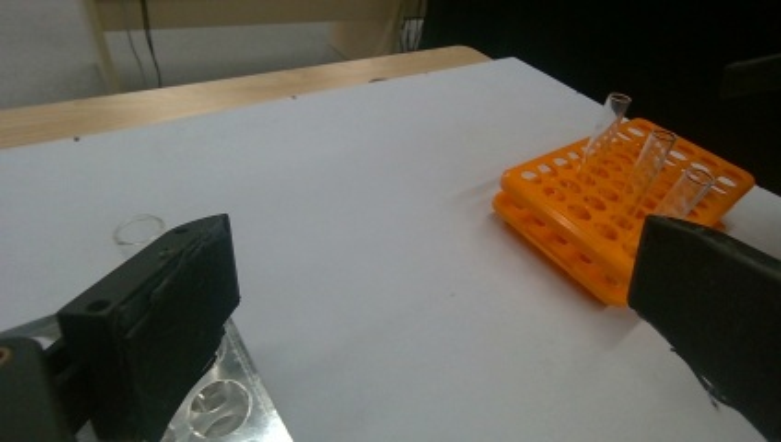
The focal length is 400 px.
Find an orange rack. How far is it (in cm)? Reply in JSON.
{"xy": [562, 210], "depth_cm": 28.6}
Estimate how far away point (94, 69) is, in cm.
172.8
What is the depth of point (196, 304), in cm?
7.2
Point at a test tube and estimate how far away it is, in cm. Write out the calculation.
Location: (616, 104)
Edges: (582, 181), (621, 93)
Size in the image = √((621 - 582)² + (181 - 93)²) = 96 px
Actual size ≈ 7.3 cm
Distance = focal length · actual size / size in the image = 400 · 7.3 / 96 = 30.4 cm
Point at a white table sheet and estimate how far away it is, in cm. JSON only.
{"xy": [424, 336], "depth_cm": 25.0}
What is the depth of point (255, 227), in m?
0.291
